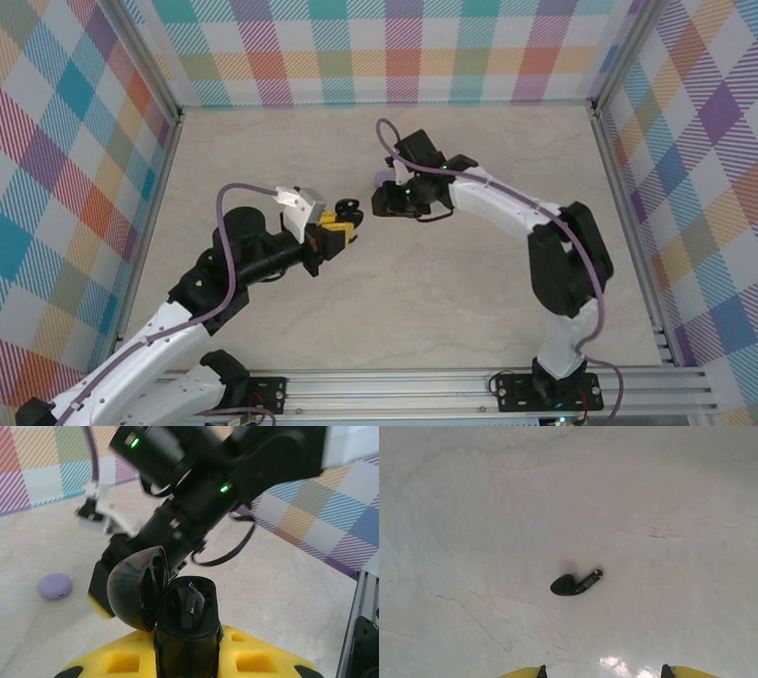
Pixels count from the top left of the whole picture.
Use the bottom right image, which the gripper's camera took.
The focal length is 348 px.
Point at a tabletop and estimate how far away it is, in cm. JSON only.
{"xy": [717, 474], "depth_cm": 17.0}
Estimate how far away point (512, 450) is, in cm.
23.3
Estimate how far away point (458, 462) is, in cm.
26.1
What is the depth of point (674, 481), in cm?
18.0
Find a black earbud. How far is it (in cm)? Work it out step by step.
Location: (573, 584)
Edges: (550, 588), (598, 580)
Size in pixels = sqrt((598 - 550)**2 + (588 - 580)**2) = 49 px
Real size ~ 3.0 cm
Distance = focal length * real size / size in pixels = 348 * 3.0 / 49 = 21.3 cm
